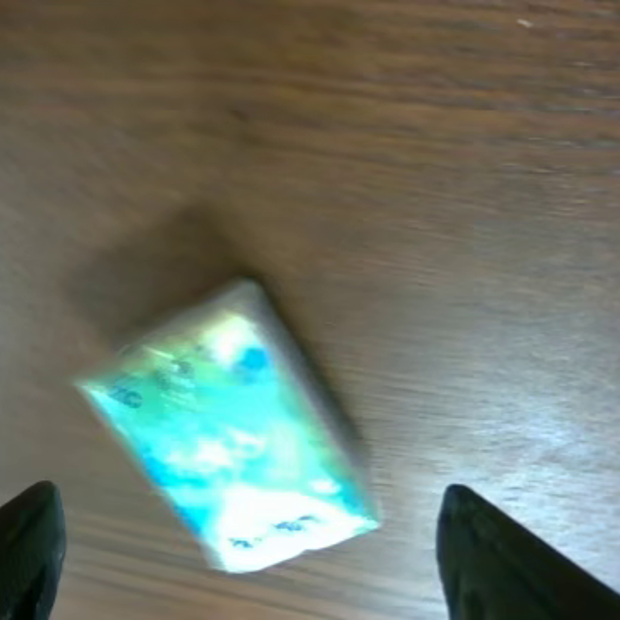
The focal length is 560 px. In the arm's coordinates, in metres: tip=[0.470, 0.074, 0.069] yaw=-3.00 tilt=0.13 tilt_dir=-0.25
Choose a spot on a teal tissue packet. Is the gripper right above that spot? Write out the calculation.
Teal tissue packet: pixel (212, 403)
Going straight down, the gripper lands at: (274, 367)
Error right in the picture ≈ -0.016 m
Error up in the picture ≈ -0.011 m
Picture right, in the arm's axes = (cos(yaw), sin(yaw)) = (cos(-3.00), sin(-3.00)) = (-0.990, -0.141)
Picture up, in the arm's axes = (-sin(yaw), cos(yaw)) = (0.141, -0.990)
Move = error right × picture right + error up × picture up = -0.016 × (-0.990, -0.141) + (-0.011) × (0.141, -0.990) = (0.014, 0.013) m
New position = tip + move = (0.470, 0.074) + (0.014, 0.013) = (0.484, 0.087) m
Length of the move = √(0.014² + 0.013²) = 0.019 m
Lined up (within 0.02 m)? 0.019 < 0.02, so yes
